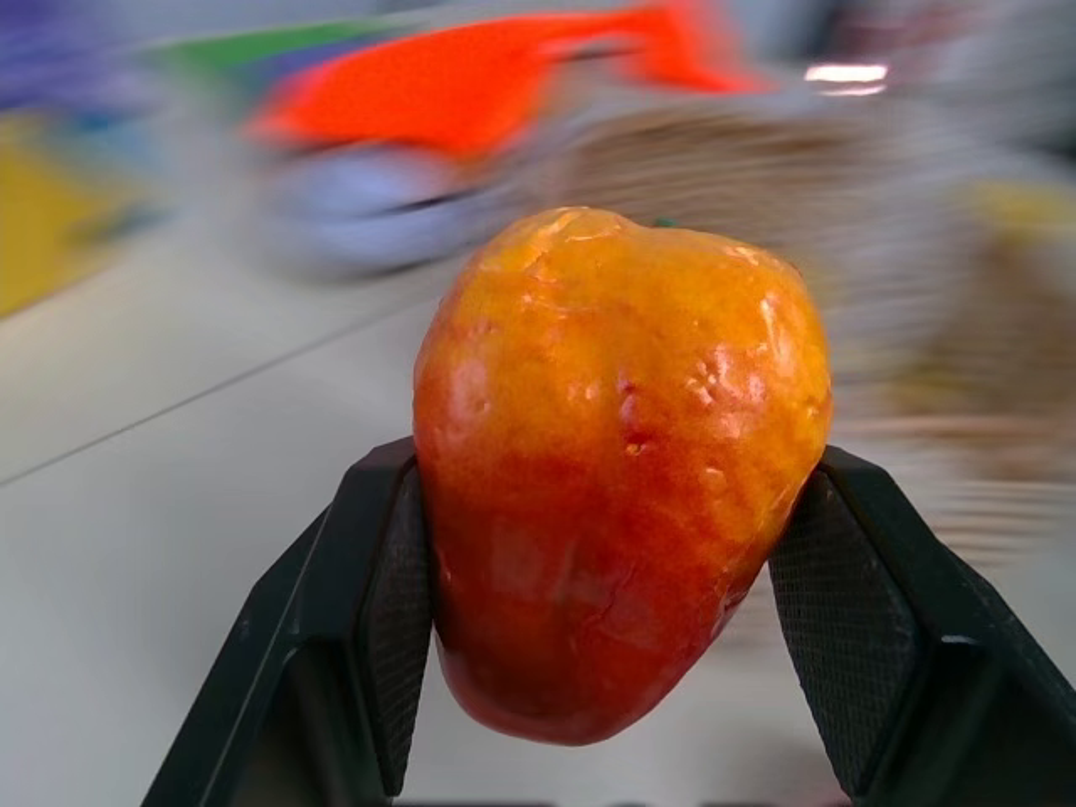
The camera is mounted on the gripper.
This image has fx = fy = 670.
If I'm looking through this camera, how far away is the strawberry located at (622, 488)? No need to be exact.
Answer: approx. 3 inches
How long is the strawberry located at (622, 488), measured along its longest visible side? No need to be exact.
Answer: approx. 3 inches
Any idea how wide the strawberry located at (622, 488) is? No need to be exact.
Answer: approx. 2 inches
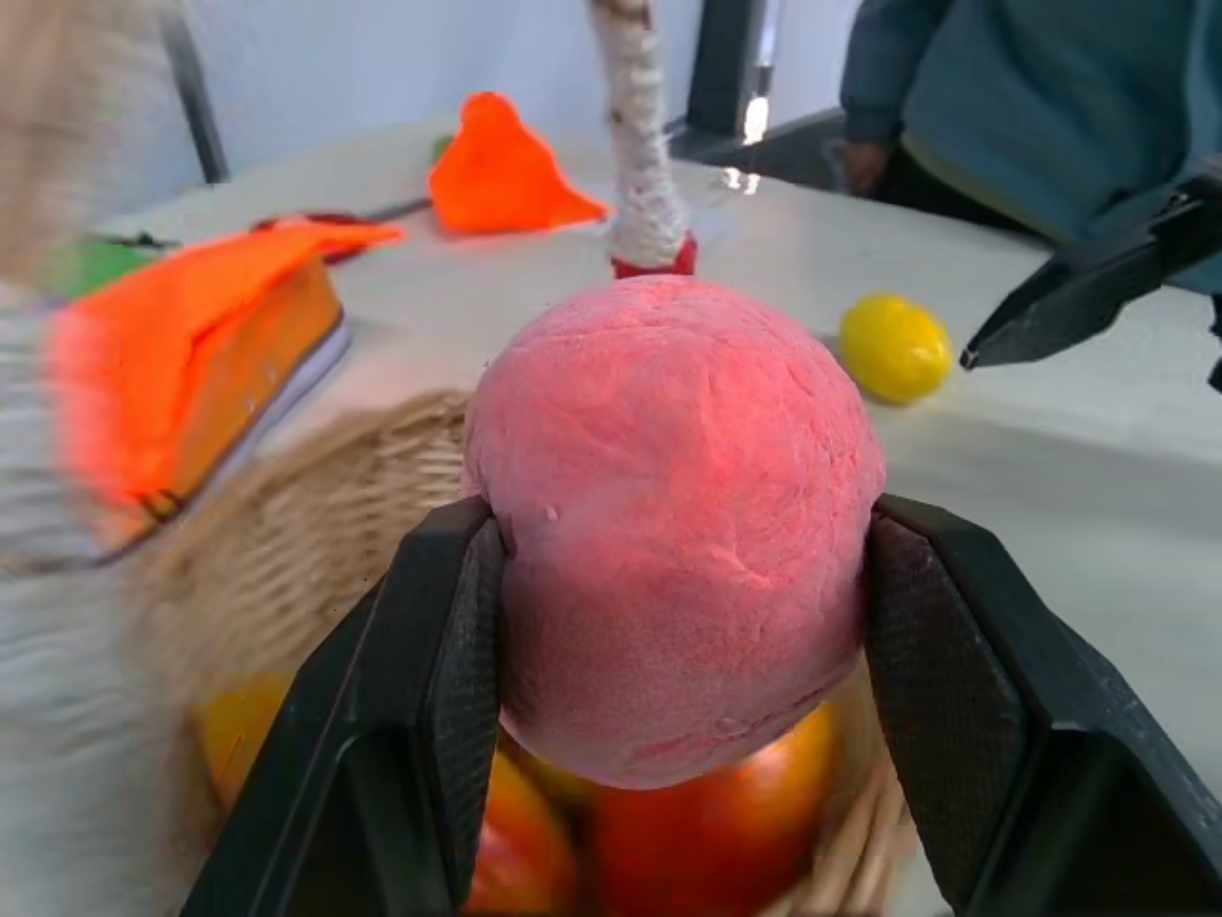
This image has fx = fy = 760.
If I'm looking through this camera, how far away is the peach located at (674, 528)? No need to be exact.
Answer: approx. 3 inches
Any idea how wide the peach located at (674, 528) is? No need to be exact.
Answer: approx. 2 inches
